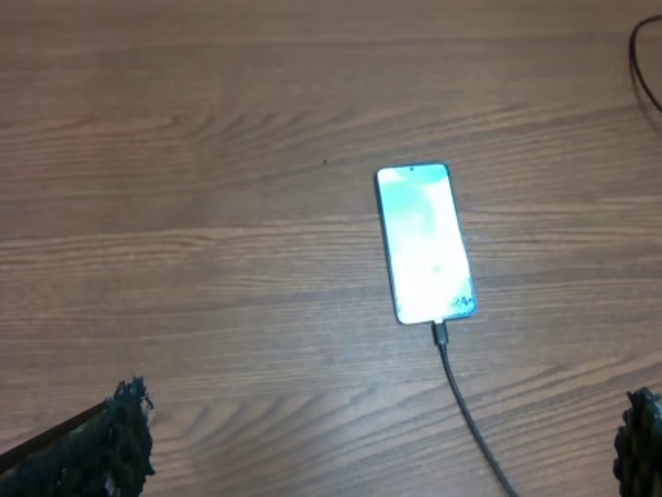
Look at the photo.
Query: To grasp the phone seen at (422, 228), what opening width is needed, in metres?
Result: 0.072 metres
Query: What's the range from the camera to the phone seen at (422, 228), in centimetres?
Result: 48.7 centimetres
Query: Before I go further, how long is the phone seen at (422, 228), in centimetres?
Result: 15.7 centimetres
